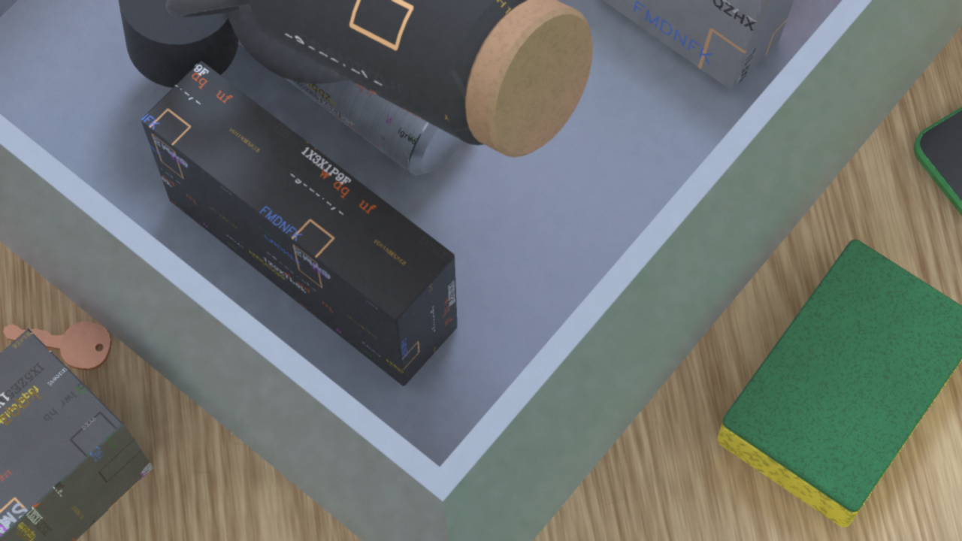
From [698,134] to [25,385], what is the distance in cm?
35.4

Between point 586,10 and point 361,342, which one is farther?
point 586,10

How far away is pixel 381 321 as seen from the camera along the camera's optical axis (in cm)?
86.2

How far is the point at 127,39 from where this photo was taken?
0.92 meters

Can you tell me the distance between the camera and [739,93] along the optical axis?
978 millimetres

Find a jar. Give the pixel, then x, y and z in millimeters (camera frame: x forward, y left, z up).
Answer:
(450, 60), at (725, 11, 79)

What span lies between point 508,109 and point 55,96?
1.135 feet

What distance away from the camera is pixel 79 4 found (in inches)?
39.64

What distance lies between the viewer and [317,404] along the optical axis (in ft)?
2.30

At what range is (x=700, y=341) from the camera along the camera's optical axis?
93.3 cm

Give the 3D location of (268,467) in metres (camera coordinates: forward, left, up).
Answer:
(0.914, 0.101, -0.094)

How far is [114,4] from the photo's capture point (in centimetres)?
100.6

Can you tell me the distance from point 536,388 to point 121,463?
0.27 meters

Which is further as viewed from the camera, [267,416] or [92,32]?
[92,32]

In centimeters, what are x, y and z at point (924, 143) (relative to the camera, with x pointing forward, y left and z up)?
(95.9, -22.1, 6.4)

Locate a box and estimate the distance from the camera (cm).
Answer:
(304,222), 86.2 cm

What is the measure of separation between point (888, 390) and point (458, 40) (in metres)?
0.29

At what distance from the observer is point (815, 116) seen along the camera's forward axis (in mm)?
810
